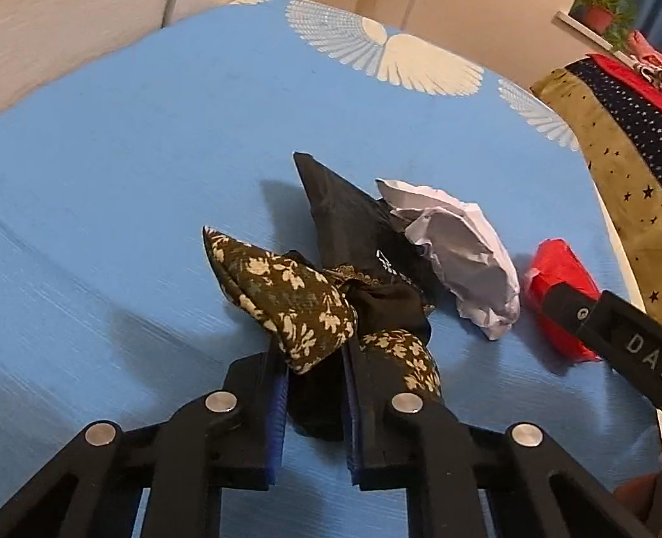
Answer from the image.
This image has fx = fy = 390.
Input: Pixel (482, 230) or pixel (137, 52): which one is farther away from the camera?
Output: Pixel (137, 52) is the farther one.
Input: Please estimate how far pixel (104, 148) lies from pixel (137, 52).
Output: My estimate is 12.7 cm.
Input: Along the viewing direction, how far away is pixel (70, 22)?
Output: Pixel (70, 22) sits about 19.1 cm away.
Input: How far does the camera sit from pixel (162, 181)?
Output: Pixel (162, 181) sits about 18.6 cm away.
Input: Based on this photo, what's the distance between pixel (482, 230) and pixel (70, 22)?
Output: Straight line: 29.4 cm.
Input: Report the point-to-point distance between pixel (162, 181) and pixel (322, 151).
Output: About 10.5 cm apart.
